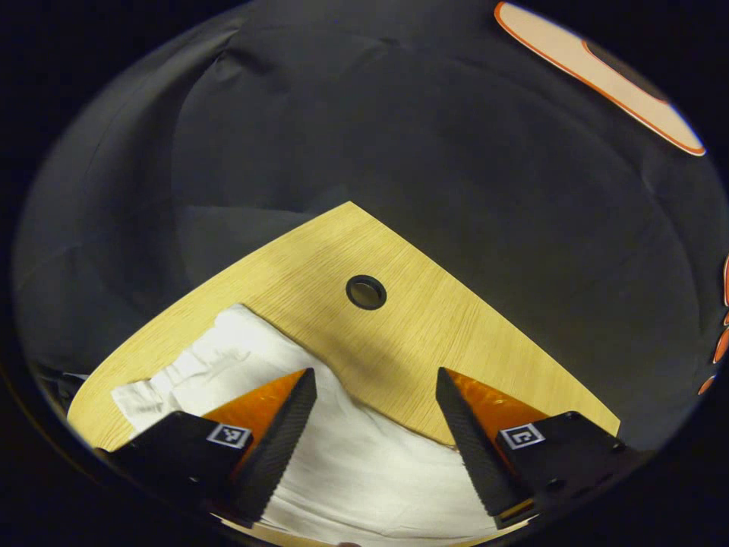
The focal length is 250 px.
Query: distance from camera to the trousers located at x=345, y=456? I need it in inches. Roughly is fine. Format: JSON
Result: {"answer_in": 8}
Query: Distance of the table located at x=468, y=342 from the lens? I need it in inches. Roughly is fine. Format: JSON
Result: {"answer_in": 14}
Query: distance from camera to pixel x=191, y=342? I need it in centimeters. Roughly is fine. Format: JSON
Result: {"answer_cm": 23}
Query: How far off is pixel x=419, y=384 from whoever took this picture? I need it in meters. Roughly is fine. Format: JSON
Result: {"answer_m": 0.29}
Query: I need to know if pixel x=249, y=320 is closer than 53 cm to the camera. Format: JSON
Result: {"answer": true}
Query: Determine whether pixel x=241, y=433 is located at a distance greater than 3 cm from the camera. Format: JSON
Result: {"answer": true}
